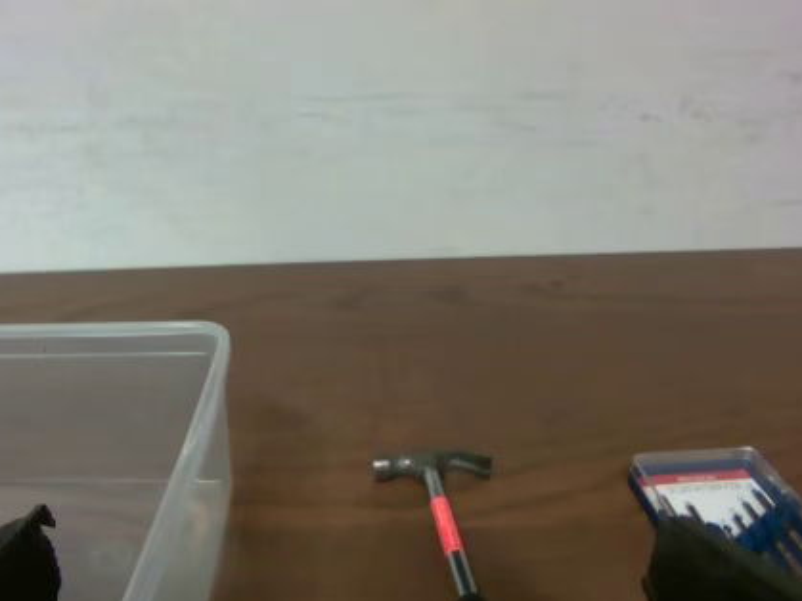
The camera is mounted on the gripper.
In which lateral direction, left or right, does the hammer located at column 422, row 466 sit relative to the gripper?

right

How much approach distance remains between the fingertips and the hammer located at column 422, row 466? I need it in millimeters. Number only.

220

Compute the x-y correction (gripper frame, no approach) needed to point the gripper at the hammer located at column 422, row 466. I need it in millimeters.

right by 41, down by 139

